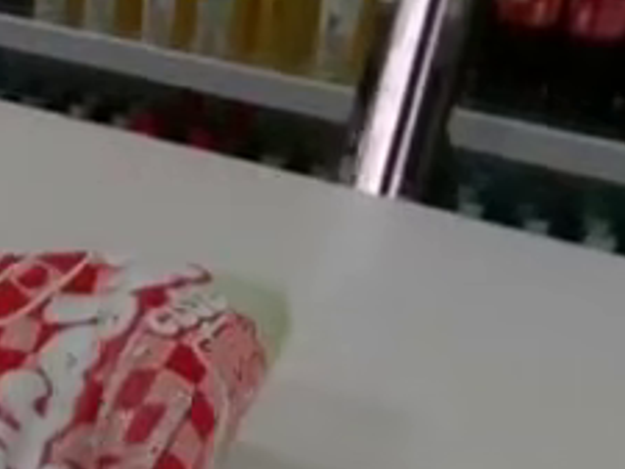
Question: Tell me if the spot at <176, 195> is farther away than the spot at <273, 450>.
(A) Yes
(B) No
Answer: (A) Yes

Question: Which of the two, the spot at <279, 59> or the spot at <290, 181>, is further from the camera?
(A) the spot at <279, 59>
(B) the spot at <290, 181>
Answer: (A) the spot at <279, 59>

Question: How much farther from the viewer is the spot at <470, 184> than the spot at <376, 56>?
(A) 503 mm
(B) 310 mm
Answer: (B) 310 mm

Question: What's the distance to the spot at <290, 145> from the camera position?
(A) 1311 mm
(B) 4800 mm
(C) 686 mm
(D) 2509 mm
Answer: (A) 1311 mm

